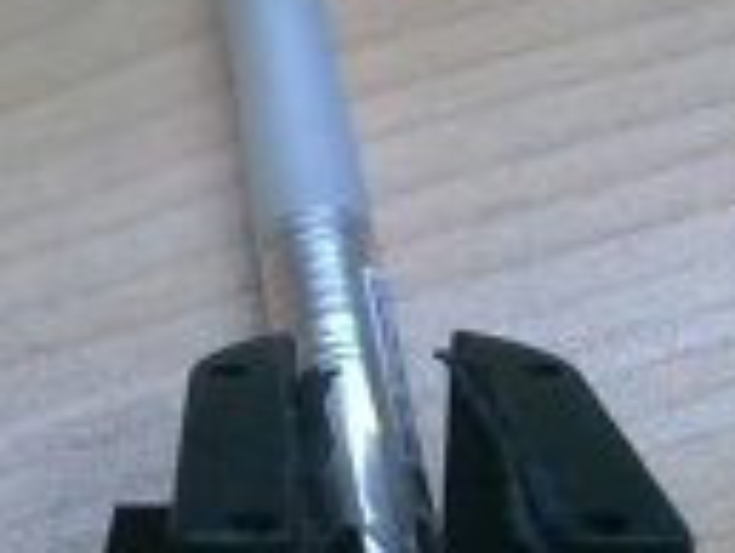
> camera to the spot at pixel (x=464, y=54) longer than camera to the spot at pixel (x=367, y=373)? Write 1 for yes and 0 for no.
1
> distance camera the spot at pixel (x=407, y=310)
0.112 m
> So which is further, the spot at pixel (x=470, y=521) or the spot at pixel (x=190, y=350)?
The spot at pixel (x=190, y=350)
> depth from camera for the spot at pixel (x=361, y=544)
0.094 m
